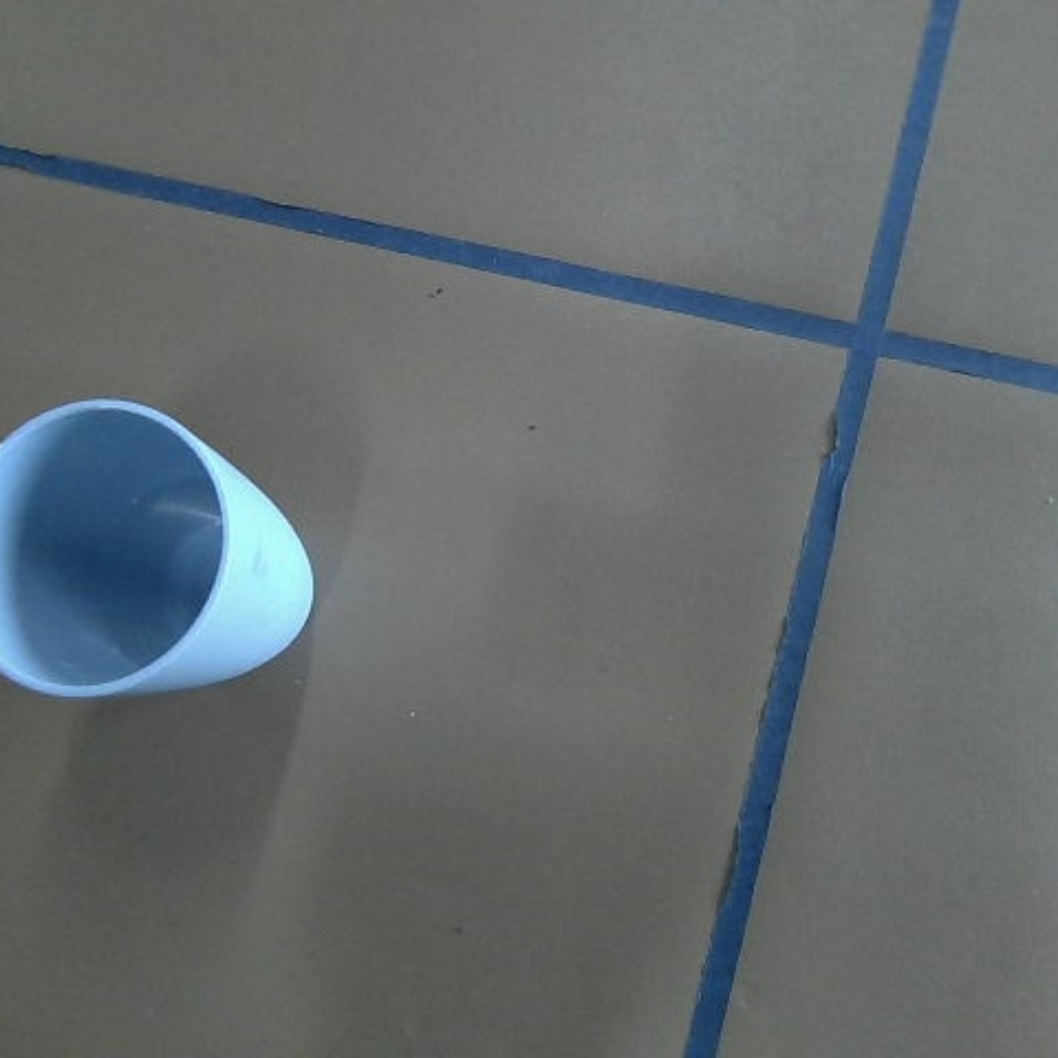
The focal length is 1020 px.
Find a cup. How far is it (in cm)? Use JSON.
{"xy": [122, 563], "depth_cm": 34.8}
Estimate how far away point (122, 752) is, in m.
0.366
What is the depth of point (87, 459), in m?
0.303
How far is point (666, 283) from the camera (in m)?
0.380
